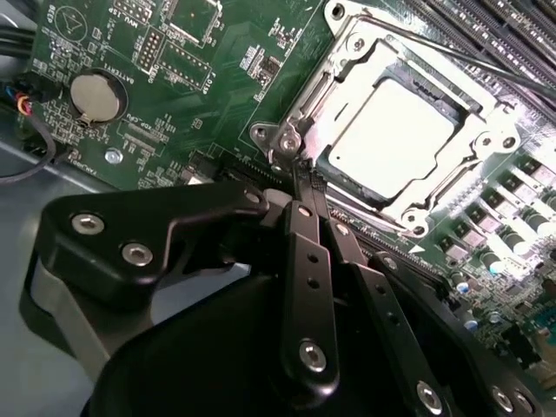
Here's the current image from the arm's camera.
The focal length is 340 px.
**Is the cpu cover near (365, 56) in excess of 10 centimetres from the lens? True or false?**
true

**Which is farther out, the round coin battery near (94, 97) or the point at (241, 313)?**
the round coin battery near (94, 97)

**Please compute the straight-line distance between the point at (385, 167) and the round coin battery near (94, 97).**
about 12.6 centimetres

**depth from camera for the thin metal lever rod near (452, 54)**
about 13.2 centimetres

**Please compute the straight-line distance between the cpu cover near (365, 56) and the thin metal lever rod near (452, 54).**
about 3.5 centimetres

**Which sits in front relative to the camera, the point at (47, 107) or the point at (89, 355)?**
the point at (89, 355)

